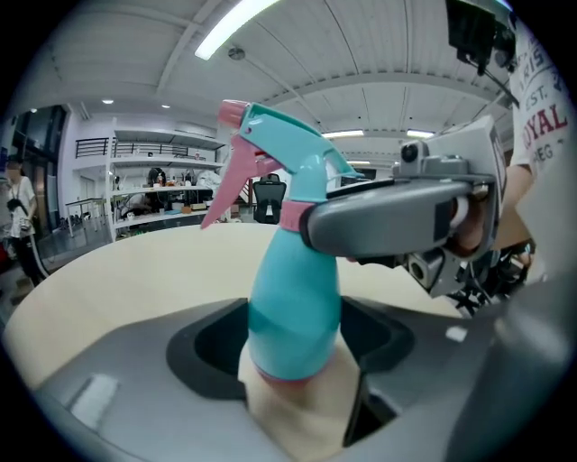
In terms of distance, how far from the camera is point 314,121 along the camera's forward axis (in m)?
2.79

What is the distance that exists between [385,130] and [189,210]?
4658 millimetres

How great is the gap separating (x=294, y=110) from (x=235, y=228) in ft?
10.51

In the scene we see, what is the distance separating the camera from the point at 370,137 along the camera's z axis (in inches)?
111.52

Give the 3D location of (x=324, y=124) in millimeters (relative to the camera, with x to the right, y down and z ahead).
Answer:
(828, -2733, 2880)

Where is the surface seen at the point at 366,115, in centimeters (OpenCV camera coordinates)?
(161.5, -251.2, 217.0)

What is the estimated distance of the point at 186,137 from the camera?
1.54m

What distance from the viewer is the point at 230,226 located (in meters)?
0.61

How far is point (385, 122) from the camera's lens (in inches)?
87.76

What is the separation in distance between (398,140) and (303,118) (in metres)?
2.73

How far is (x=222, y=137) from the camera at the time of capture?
2.33 meters

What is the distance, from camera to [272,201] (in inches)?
82.13

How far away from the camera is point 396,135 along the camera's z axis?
8.171 feet

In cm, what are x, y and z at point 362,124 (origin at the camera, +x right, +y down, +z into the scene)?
(174.5, -260.7, 259.4)

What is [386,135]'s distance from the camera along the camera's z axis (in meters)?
2.62

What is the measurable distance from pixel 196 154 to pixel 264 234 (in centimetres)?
221.3
